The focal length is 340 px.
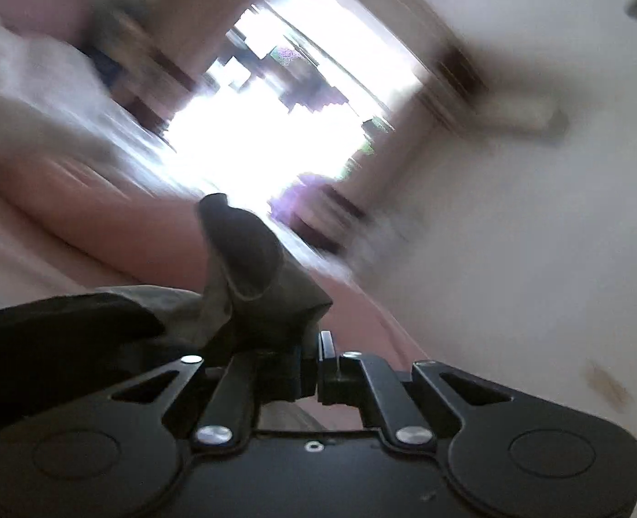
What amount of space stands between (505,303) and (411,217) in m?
1.036

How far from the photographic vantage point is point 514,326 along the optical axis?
1440 mm

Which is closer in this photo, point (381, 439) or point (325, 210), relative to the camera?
point (381, 439)

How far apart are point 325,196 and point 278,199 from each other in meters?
0.544

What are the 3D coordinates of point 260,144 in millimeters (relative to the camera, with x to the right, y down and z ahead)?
(-515, -1003, 2835)

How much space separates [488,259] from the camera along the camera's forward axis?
5.812 feet

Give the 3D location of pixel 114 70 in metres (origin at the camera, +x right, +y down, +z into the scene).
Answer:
(-1.180, -1.072, 1.458)

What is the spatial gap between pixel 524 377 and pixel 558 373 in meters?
0.169

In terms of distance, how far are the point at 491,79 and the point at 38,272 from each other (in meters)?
3.086

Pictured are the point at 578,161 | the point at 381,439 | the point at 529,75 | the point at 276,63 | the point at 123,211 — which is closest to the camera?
the point at 381,439

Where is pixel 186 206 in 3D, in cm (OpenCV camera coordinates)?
(-24.8, -9.7, 59.7)

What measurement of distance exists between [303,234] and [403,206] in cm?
80.4

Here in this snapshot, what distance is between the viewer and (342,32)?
2372 mm

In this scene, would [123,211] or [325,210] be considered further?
[325,210]

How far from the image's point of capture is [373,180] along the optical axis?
7.843 feet

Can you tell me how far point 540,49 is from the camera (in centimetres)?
158.8

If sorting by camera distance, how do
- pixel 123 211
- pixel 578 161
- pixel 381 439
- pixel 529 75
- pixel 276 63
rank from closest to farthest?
pixel 381 439, pixel 123 211, pixel 578 161, pixel 529 75, pixel 276 63

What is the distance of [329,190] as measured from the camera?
2331 millimetres

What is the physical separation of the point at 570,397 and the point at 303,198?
2122 millimetres

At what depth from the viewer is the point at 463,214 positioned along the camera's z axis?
209.6 centimetres

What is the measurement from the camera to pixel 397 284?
227.2cm

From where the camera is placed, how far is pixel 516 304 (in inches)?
58.81

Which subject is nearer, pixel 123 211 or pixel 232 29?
pixel 123 211
